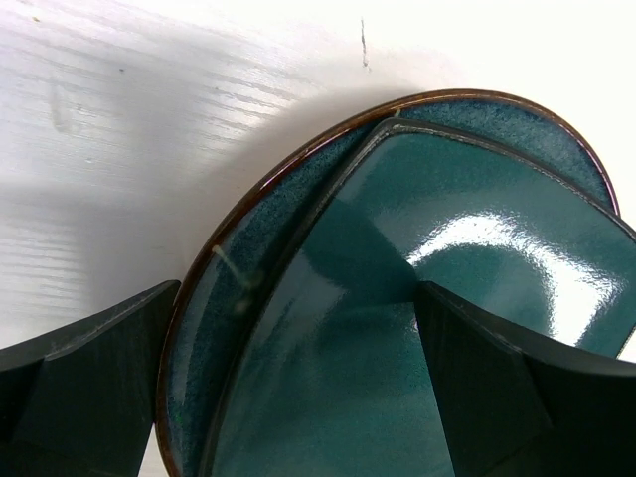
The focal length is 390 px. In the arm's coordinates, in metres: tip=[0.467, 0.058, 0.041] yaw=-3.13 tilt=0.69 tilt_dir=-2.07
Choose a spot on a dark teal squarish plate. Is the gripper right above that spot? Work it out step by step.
Dark teal squarish plate: at (368, 318)
Going straight down, the gripper lands at: (299, 288)
Offset right in the image ≈ 0.016 m
Offset up in the image ≈ -0.003 m
Image right, in the arm's axes = (cos(yaw), sin(yaw)) = (cos(-3.13), sin(-3.13)) = (-1.000, -0.012)
Image up, in the arm's axes = (-sin(yaw), cos(yaw)) = (0.012, -1.000)
Move = offset right × image right + offset up × image up = 0.016 × (-1.000, -0.012) + (-0.003) × (0.012, -1.000) = (-0.016, 0.003) m
New position = tip + move = (0.467, 0.058) + (-0.016, 0.003) = (0.451, 0.061) m
Distance to move = √((-0.016)² + 0.003²) = 0.016 m
Lined up (within 0.02 m)? 0.016 < 0.02, so yes
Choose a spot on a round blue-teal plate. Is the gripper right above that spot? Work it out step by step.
Round blue-teal plate: at (238, 268)
Going straight down, the gripper lands at: (299, 288)
Offset right in the image ≈ -0.026 m
Offset up in the image ≈ 0.019 m
Image right, in the arm's axes = (cos(yaw), sin(yaw)) = (cos(-3.13), sin(-3.13)) = (-1.000, -0.012)
Image up, in the arm's axes = (-sin(yaw), cos(yaw)) = (0.012, -1.000)
Move = offset right × image right + offset up × image up = -0.026 × (-1.000, -0.012) + 0.019 × (0.012, -1.000) = (0.026, -0.019) m
New position = tip + move = (0.467, 0.058) + (0.026, -0.019) = (0.493, 0.039) m
Distance to move = √(0.026² + (-0.019)²) = 0.032 m
Lined up (within 0.02 m)? 0.032 ≥ 0.02, so no
